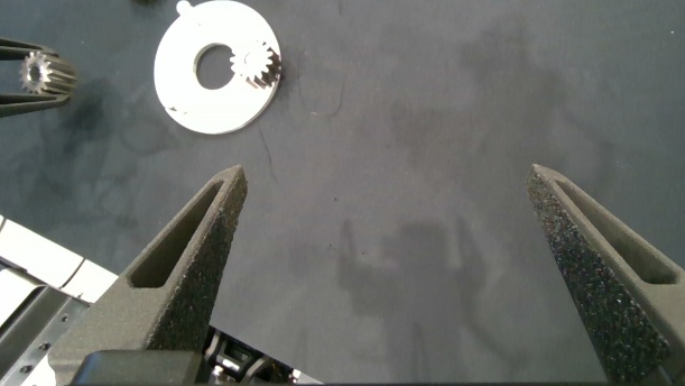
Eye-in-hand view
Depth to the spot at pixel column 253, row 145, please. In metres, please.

approximately 0.369m

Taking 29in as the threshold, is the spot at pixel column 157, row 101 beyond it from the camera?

no

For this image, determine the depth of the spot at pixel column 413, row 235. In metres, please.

approximately 0.336m

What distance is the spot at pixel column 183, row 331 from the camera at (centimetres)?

approximately 8.1cm

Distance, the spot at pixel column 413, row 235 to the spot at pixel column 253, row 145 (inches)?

approximately 7.1in

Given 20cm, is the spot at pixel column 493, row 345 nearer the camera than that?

no

